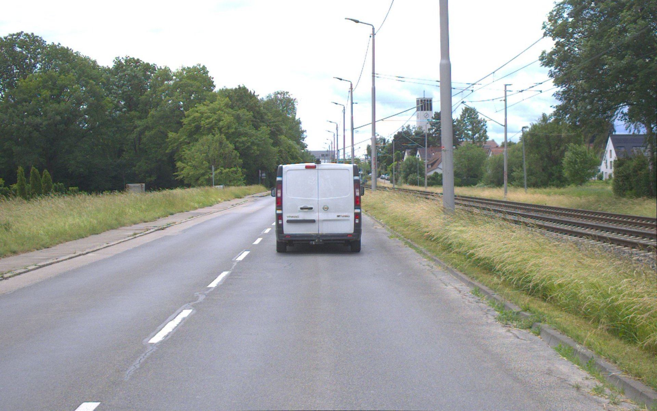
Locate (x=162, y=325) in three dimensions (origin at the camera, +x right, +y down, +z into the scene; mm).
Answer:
(-1741, 1315, 12487)

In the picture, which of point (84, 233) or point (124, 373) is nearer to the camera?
point (124, 373)

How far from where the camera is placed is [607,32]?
63755 millimetres

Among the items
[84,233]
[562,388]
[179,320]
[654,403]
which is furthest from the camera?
[84,233]

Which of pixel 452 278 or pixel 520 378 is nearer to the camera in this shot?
pixel 520 378

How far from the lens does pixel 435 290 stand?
16.5 m

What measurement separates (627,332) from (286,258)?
1285cm

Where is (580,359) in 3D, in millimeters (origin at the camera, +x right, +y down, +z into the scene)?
(2173, 1344, 10030)

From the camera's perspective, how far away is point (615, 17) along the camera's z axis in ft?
221

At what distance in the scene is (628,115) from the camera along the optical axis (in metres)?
62.7

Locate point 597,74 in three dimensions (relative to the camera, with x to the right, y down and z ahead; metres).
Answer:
(14.20, -6.59, 61.36)

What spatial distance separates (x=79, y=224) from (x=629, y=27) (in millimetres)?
36518

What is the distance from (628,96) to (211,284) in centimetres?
4786

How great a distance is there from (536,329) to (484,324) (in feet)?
2.34

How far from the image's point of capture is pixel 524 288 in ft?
52.4

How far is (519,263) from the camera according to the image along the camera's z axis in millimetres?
14609

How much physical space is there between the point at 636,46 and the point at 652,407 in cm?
5395

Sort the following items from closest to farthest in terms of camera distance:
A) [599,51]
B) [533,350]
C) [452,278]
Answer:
[533,350] → [452,278] → [599,51]

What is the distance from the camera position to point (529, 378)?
922cm

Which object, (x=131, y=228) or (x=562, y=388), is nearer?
(x=562, y=388)

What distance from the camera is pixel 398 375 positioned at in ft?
30.7

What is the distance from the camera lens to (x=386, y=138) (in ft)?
184

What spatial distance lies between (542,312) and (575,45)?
178ft
